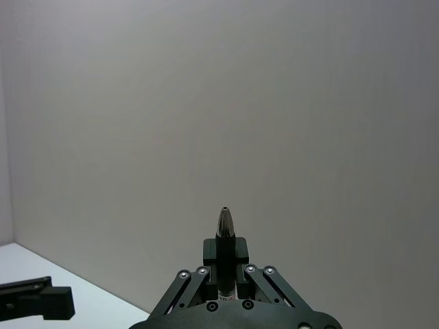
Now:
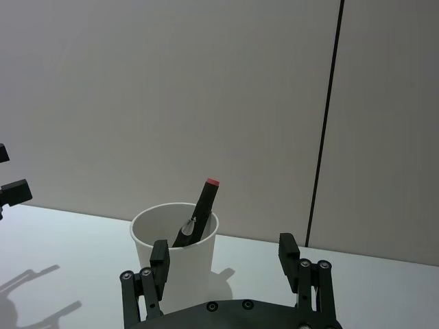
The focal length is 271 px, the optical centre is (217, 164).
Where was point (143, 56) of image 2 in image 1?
[224, 167]
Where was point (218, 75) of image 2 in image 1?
[302, 195]
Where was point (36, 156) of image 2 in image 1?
[120, 244]
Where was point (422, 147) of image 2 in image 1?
out of view
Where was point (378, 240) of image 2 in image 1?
out of view
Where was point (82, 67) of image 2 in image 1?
[168, 171]
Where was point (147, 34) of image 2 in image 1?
[230, 147]
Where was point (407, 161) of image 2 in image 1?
out of view
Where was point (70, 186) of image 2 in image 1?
[143, 279]
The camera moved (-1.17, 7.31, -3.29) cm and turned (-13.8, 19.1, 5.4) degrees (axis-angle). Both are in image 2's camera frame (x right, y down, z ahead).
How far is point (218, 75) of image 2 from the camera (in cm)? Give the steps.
Match in image 1: (302, 195)
Lens distortion: small
Without the rotation = (302, 195) rotated by (13.8, -19.1, -5.4) degrees = (208, 125)
Disparity in y = 125 − 75 = 50 px
Pixels from centre = 125 − 164 = -39 px
Depth = (focal length × move down − pixels from centre × move ahead) / disparity = (271 × 7.31 − (-39) × (-3.29)) / 50 = (1981.01 − 128.31) / 50 = 1852.7 / 50 = 37.1 cm
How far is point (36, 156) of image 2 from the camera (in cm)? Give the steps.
Match in image 1: (120, 244)
Lens distortion: small
Without the rotation = (120, 244) rotated by (13.8, -19.1, -5.4) degrees = (15, 199)
Disparity in y = 199 − 156 = 43 px
Pixels from centre = 199 − 164 = 35 px
Depth = (focal length × move down − pixels from centre × move ahead) / disparity = (271 × 7.31 − 35 × (-3.29)) / 43 = (1981.01 − (-115.15)) / 43 = 2096.16 / 43 = 48.7 cm
